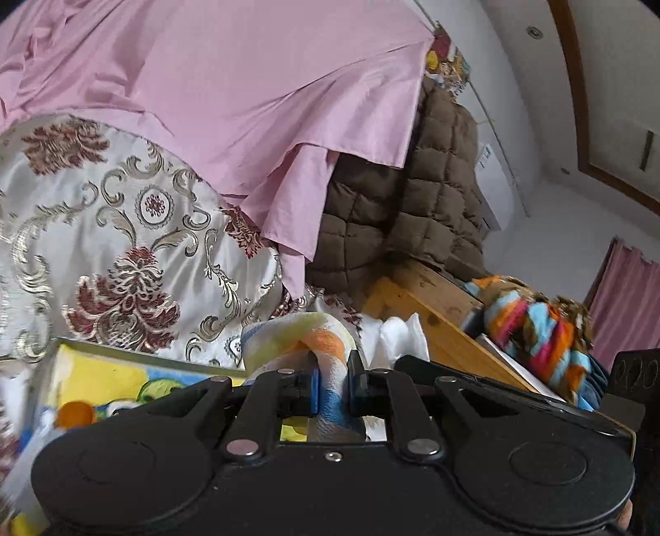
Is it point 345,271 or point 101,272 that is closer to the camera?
point 101,272

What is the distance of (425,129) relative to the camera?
0.653 metres

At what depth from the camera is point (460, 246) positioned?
795 mm

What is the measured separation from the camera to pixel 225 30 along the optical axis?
571 millimetres

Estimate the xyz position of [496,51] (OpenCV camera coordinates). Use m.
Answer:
(0.958, -1.373, 1.235)

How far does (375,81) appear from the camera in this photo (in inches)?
26.18

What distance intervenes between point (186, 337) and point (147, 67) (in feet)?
2.086

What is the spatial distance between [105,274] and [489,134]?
198.3 centimetres

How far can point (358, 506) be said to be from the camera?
0.142 ft

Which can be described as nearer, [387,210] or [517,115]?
[387,210]

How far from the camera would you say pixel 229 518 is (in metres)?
0.038

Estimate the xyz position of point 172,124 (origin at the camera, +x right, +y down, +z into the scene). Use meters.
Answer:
(-0.395, -0.392, 0.607)

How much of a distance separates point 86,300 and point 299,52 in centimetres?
85.2

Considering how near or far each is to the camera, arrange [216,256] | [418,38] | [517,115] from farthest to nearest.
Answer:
[517,115] > [418,38] > [216,256]

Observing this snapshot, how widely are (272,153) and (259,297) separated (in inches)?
17.06

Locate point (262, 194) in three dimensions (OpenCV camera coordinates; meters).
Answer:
(-0.173, -0.216, 0.710)

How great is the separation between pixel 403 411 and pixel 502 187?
193.0 centimetres

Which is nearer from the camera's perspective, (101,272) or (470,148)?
(101,272)

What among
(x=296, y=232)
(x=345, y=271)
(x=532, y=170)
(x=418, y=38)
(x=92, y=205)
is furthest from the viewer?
(x=532, y=170)

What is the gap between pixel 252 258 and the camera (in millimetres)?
518

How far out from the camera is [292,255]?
0.640 metres

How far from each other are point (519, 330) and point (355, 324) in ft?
1.088

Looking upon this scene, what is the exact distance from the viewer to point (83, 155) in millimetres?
305
